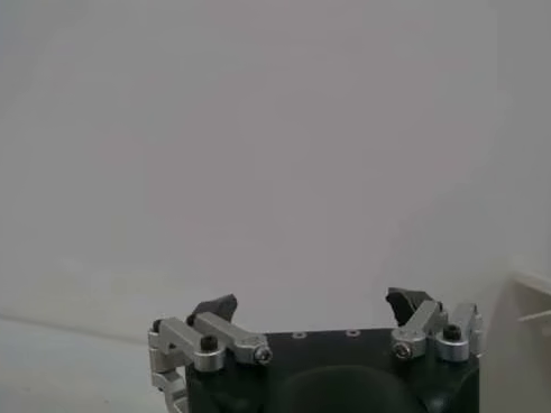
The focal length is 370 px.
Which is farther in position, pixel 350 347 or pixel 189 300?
pixel 189 300

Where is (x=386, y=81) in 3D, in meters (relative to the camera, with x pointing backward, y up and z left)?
(-0.557, 0.189, -0.169)

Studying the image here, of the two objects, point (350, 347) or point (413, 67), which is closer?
point (350, 347)

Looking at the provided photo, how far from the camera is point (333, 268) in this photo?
22.79 inches

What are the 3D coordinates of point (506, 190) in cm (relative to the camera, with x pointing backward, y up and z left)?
(-56.1, 2.5, -36.2)

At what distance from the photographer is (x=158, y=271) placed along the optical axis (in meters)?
0.589

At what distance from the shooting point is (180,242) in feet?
1.920

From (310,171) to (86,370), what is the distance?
41.2 cm

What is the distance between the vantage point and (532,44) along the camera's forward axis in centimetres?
54.5

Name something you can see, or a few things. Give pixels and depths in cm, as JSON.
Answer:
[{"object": "plain pale wall", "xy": [269, 135], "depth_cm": 57.0}, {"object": "flat white counter", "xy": [34, 366], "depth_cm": 48.8}]

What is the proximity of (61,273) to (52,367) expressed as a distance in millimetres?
148

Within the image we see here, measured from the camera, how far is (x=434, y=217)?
0.568 meters

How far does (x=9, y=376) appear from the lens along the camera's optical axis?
45.7cm

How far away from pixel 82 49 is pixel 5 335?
435mm

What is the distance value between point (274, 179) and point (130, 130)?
231 millimetres

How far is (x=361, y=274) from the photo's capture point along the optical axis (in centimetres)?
57.8

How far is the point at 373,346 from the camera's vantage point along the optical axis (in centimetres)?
15.1
